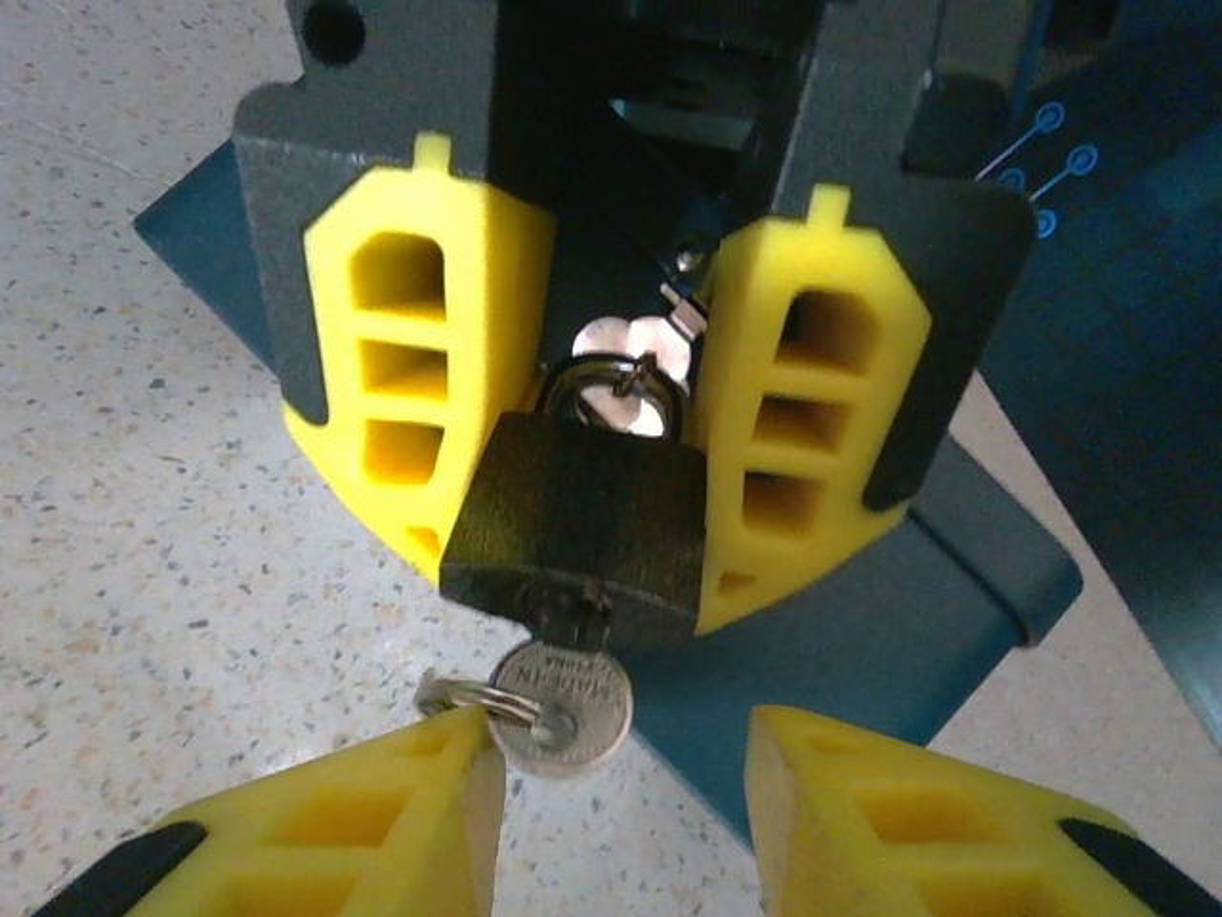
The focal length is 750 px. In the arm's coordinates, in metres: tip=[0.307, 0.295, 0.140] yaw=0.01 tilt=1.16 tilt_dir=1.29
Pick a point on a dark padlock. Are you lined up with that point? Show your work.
Dark padlock: pixel (579, 530)
Going straight down, the gripper lands at: (624, 744)
Offset right in the image ≈ -0.013 m
Offset up in the image ≈ 0.022 m
Image right, in the arm's axes = (cos(yaw), sin(yaw)) = (cos(0.01), sin(0.01)) = (1.000, 0.010)
Image up, in the arm's axes = (-sin(yaw), cos(yaw)) = (-0.010, 1.000)
Move = offset right × image right + offset up × image up = -0.013 × (1.000, 0.010) + 0.022 × (-0.010, 1.000) = (-0.013, 0.022) m
Target = tip + move = (0.307, 0.295) + (-0.013, 0.022) = (0.294, 0.317) m
Length of the move = √((-0.013)² + 0.022²) = 0.026 m
Lined up (within 0.02 m)? 0.026 ≥ 0.02, so no
